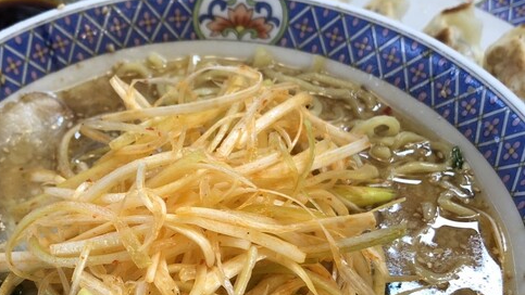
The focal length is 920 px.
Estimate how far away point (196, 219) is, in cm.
30.4
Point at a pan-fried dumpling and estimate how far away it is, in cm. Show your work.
Position in the image: (458, 29)
Edges: (438, 13), (480, 49)
Span in pixels = √((480 - 438)² + (49 - 13)²) = 55 px
Real span ≈ 2.5 cm
Distance from the camera = focal length · real span / span in pixels = 920 · 2.5 / 55 = 41.8 cm
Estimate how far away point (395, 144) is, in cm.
36.4
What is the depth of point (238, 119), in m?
0.338
